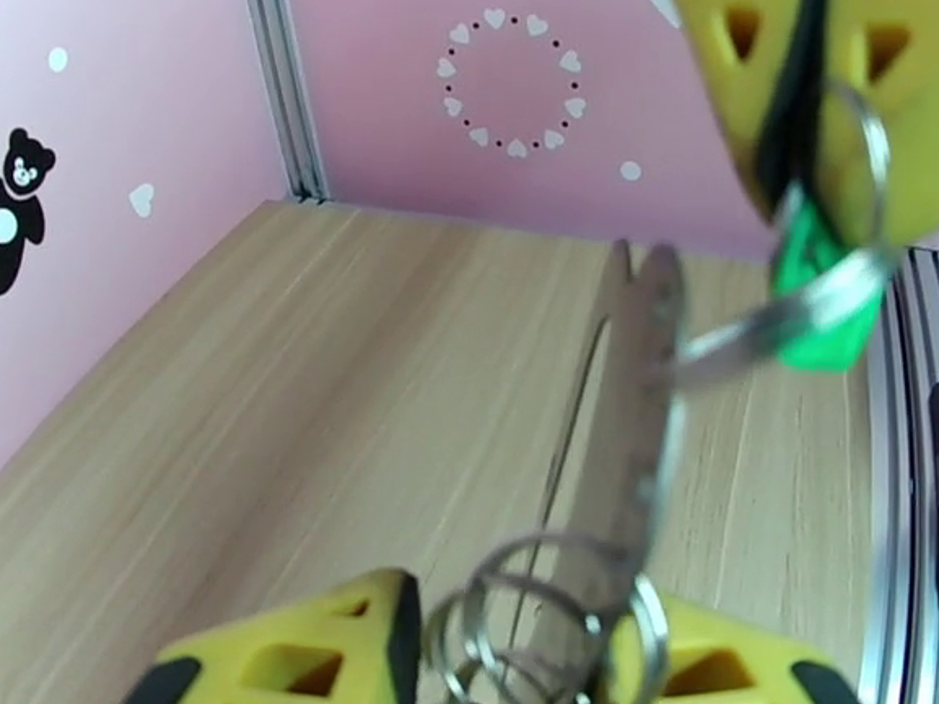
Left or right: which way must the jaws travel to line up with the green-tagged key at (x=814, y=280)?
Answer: Right
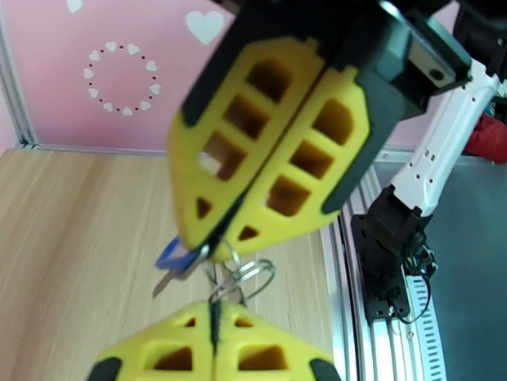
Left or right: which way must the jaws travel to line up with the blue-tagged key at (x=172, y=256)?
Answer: Left
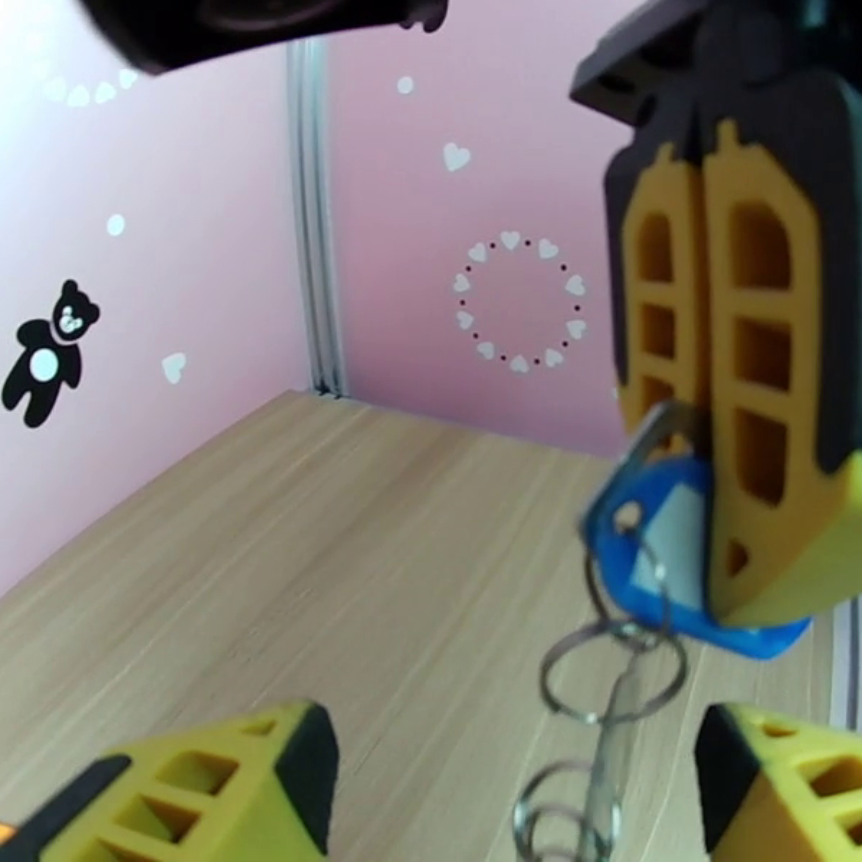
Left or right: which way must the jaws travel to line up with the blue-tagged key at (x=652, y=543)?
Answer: Right
